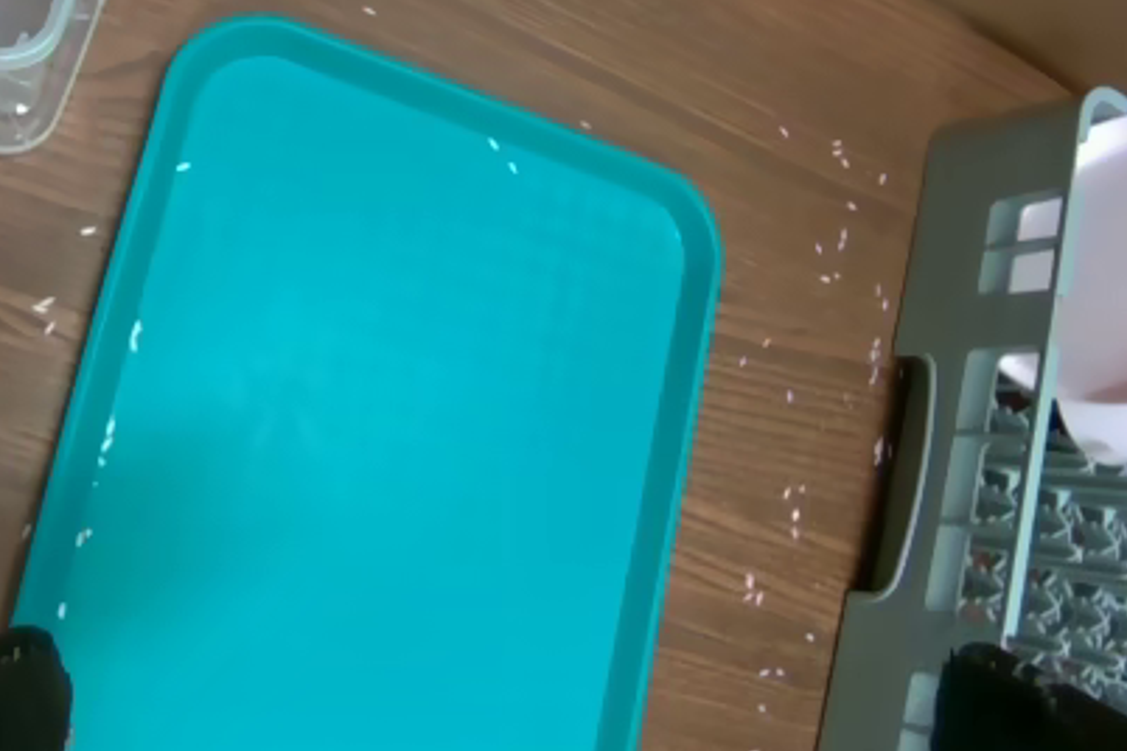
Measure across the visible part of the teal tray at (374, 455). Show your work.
Actual size ≈ 30.3 cm
Edge pixels: (67, 421), (674, 529)
Size in the image = √((674 − 67)² + (529 − 421)²) = 617 px
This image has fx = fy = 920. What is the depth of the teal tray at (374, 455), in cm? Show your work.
Depth = focal length × actual size / size in the image = 920 × 30.3 / 617 = 45.2 cm
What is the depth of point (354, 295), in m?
0.43
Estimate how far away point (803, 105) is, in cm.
56.5
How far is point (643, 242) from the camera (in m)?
0.51
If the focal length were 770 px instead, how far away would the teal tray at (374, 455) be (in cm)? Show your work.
Depth = focal length × actual size / size in the image = 770 × 30.3 / 617 = 37.8 cm
